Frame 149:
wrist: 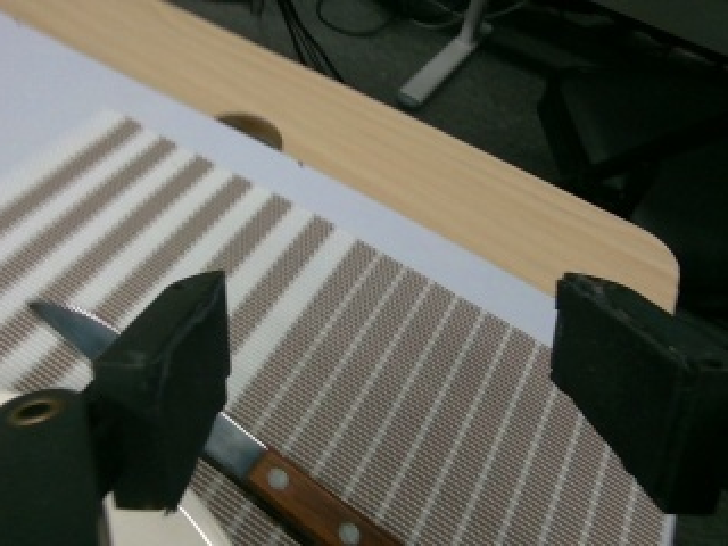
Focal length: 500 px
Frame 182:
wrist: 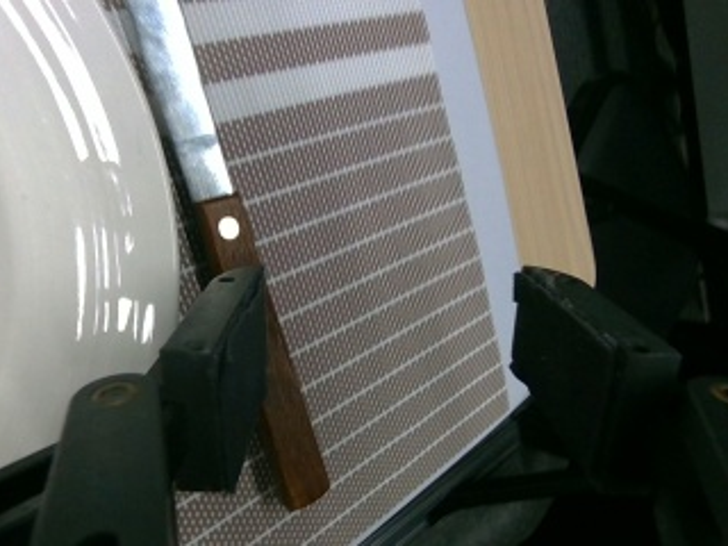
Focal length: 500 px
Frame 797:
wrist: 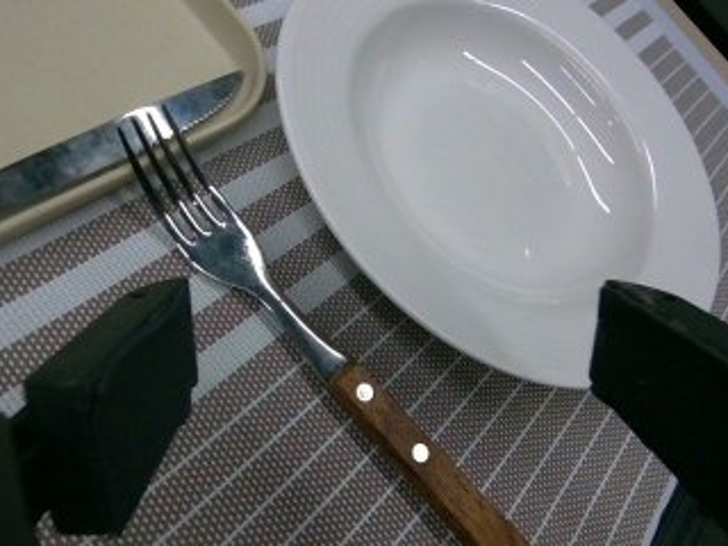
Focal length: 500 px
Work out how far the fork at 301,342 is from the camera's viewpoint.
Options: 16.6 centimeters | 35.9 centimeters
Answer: 16.6 centimeters
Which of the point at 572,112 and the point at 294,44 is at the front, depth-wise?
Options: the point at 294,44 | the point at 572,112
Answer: the point at 294,44
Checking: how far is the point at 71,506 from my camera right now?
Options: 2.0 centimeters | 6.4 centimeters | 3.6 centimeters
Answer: 6.4 centimeters
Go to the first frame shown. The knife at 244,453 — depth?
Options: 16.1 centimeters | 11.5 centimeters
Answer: 16.1 centimeters
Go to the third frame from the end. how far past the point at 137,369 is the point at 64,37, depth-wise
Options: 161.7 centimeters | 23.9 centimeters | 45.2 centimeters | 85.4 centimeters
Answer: 23.9 centimeters
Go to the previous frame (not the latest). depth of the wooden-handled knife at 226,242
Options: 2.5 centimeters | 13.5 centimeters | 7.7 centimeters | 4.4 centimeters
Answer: 13.5 centimeters
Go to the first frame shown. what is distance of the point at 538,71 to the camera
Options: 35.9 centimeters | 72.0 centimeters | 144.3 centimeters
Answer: 144.3 centimeters
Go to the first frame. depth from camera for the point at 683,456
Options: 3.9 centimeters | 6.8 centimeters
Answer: 6.8 centimeters
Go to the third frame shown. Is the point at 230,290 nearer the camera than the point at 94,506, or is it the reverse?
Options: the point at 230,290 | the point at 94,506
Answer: the point at 94,506
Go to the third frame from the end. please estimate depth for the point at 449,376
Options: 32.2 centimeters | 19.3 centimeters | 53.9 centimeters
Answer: 19.3 centimeters
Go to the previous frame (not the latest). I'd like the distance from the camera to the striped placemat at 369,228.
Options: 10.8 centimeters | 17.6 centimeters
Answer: 17.6 centimeters
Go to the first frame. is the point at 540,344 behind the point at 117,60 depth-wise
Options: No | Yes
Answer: No
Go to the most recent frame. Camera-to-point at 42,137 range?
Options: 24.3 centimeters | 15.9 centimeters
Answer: 15.9 centimeters
